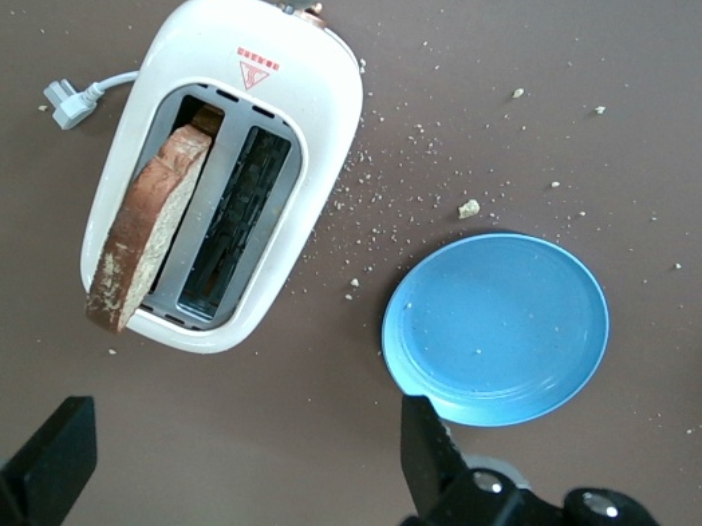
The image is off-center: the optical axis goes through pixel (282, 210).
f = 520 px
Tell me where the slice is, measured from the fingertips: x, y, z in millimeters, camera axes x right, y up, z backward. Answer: -49, 65, -76
